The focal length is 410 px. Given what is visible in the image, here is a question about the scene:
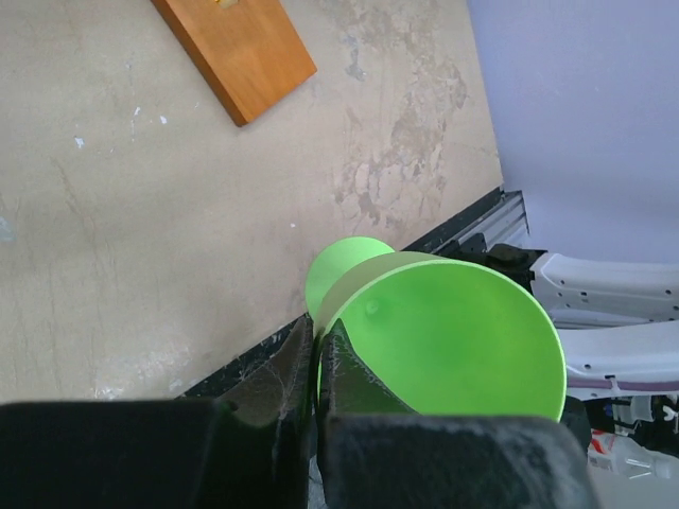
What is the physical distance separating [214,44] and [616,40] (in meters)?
0.629

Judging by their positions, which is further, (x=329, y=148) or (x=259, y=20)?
(x=329, y=148)

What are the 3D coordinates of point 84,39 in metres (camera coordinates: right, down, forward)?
(-0.203, -0.171, 0.318)

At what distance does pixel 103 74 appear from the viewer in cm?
32.7

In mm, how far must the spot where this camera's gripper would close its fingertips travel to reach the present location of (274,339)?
305

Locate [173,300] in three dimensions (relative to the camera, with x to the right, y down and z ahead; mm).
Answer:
(-151, 38, 364)

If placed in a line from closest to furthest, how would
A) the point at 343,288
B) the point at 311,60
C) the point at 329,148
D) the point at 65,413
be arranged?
1. the point at 65,413
2. the point at 343,288
3. the point at 311,60
4. the point at 329,148

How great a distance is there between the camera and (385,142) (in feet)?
1.867

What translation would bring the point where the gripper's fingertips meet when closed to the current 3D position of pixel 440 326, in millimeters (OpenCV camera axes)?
(52, 6, 39)

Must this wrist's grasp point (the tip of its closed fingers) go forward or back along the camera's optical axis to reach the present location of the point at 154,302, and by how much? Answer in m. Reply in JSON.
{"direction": "forward", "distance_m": 0.204}

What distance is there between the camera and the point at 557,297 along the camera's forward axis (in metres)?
0.517

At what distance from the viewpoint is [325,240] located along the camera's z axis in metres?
0.490

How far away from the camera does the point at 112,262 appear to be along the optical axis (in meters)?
0.330

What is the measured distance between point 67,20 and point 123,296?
8.49 inches

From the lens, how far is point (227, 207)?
1.318ft

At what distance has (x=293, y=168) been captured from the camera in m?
0.458

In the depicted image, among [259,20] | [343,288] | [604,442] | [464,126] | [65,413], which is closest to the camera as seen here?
[65,413]

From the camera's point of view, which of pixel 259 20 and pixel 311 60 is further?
pixel 311 60

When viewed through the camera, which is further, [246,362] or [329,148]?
[329,148]

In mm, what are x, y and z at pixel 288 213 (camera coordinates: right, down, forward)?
(-62, -49, 453)

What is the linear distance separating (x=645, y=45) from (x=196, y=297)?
29.03 inches

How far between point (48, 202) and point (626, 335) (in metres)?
0.499

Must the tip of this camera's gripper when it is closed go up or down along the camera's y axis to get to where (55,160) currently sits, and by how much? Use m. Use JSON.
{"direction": "up", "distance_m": 0.098}

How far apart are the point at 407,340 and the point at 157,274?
9.85 inches

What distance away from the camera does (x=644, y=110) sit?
0.656 metres

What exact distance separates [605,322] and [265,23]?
515mm

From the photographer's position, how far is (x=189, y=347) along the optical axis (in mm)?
373
